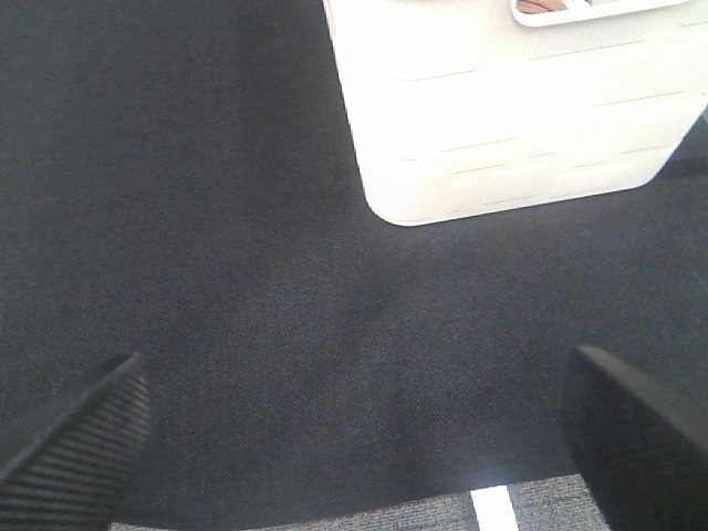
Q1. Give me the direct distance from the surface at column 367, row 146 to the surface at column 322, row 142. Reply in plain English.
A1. Straight line: 12.4 cm.

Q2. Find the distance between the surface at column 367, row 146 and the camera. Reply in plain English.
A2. It's 33.7 cm away.

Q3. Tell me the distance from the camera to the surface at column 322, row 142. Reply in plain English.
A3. Estimated at 45.4 cm.

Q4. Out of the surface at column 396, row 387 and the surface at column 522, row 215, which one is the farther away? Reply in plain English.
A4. The surface at column 522, row 215, by depth.

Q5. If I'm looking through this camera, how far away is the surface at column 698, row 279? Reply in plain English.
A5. It's about 36.9 cm away.

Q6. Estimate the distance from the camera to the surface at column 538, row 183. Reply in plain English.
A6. 37.2 cm from the camera.

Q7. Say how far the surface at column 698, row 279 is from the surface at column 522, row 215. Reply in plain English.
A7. Somewhere around 11.9 cm.

